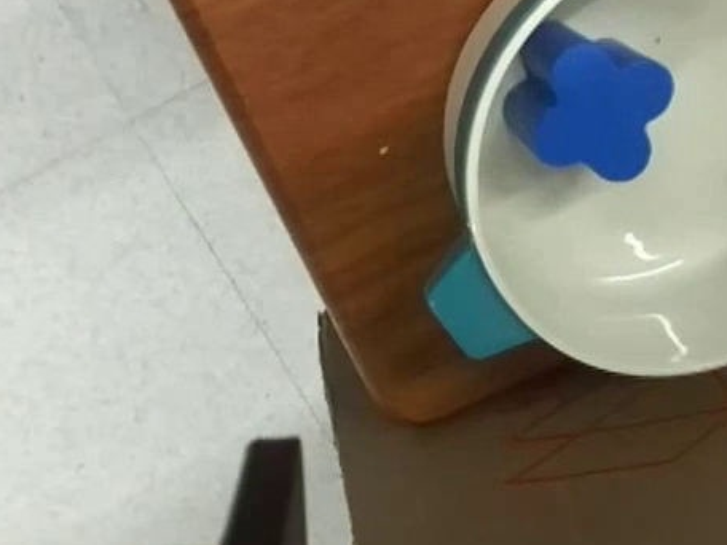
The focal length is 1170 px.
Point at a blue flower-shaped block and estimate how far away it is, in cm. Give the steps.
Location: (582, 109)
Endpoints: (564, 166), (609, 40)
Apparent size = √((609 - 564)² + (166 - 40)²) = 134 px
Real size ≈ 3.8 cm
Depth = focal length · real size / apparent size = 1170 · 3.8 / 134 = 33.2 cm
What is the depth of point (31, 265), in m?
1.147
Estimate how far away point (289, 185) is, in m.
0.377
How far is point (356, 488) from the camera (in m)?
0.408
